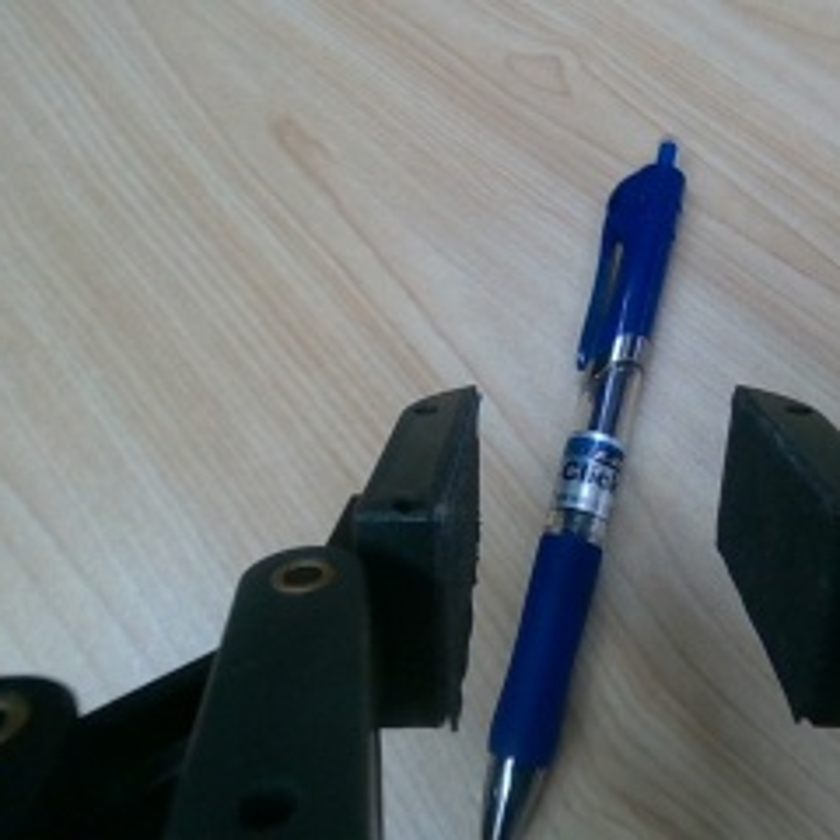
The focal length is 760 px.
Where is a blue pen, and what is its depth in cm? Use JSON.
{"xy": [645, 204], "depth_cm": 16.4}
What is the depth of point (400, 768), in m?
0.135
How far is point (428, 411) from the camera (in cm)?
10.2
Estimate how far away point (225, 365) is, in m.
0.171
